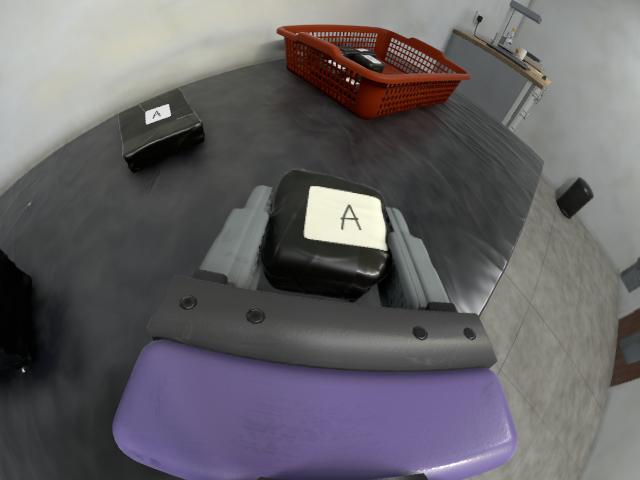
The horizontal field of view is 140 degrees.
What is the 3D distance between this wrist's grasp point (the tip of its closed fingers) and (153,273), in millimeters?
205

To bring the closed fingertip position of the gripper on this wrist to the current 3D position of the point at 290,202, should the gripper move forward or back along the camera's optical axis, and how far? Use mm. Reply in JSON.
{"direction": "back", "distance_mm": 30}

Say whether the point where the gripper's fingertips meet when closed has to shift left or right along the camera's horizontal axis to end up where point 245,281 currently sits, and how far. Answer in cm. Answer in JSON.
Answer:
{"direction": "left", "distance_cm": 2.8}

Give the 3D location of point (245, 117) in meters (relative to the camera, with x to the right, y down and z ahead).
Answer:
(-0.126, -0.207, 0.397)

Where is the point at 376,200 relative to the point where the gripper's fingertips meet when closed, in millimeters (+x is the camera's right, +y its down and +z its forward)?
(26, -7, -20)

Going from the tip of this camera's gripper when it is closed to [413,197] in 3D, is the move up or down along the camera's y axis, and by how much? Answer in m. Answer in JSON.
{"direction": "up", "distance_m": 0.047}

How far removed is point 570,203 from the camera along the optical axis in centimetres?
164.7

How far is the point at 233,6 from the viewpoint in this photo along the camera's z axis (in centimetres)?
37.6

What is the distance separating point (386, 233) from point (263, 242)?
5.9 centimetres

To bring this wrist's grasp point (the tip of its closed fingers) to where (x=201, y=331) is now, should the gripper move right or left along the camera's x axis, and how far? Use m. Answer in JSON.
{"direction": "left", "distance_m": 0.030}

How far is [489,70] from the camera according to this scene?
911 millimetres

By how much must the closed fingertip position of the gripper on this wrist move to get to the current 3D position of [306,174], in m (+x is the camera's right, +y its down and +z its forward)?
(-0.010, -0.020, -0.020)

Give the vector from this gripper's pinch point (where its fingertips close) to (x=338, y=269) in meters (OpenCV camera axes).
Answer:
(0.005, 0.026, -0.042)

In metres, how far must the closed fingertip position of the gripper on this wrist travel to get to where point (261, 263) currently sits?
0.051

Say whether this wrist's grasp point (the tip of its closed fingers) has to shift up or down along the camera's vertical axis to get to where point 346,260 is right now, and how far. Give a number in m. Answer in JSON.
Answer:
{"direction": "down", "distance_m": 0.022}

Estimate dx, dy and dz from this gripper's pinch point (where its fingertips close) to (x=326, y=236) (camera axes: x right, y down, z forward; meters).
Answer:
(0.000, 0.012, -0.038)

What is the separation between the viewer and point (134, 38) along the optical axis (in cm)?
29.5

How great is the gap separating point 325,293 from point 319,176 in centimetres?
6.1

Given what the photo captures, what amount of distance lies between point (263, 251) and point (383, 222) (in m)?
0.060

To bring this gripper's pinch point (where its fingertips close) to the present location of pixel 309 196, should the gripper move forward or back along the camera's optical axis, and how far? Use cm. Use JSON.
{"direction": "back", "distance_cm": 2.7}
